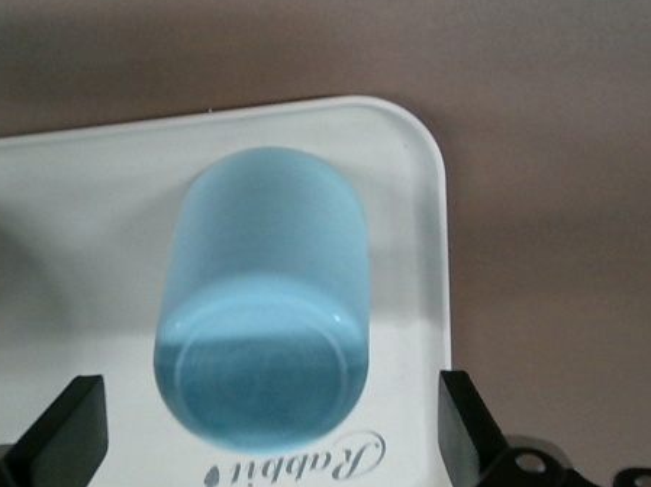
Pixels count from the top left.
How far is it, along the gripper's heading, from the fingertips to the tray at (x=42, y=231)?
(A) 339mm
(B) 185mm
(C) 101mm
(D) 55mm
(D) 55mm
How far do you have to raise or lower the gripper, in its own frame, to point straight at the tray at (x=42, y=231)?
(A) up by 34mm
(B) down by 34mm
(A) up by 34mm
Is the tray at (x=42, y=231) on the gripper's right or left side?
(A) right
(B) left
(B) left
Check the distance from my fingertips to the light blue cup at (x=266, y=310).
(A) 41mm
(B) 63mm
(A) 41mm
